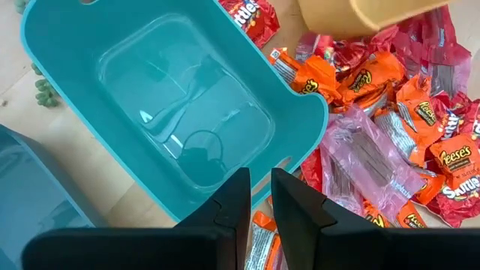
To aim at the orange wrapper near x=380, y=71, where should the TCP go, across and up or down?

14 cm right, 3 cm up

Quick sanity check: is the blue bin near x=160, y=73 closer than 10 cm to the end effector tips?

no

Give the depth of the orange wrapper near x=380, y=71 relative to the camera.

26 cm

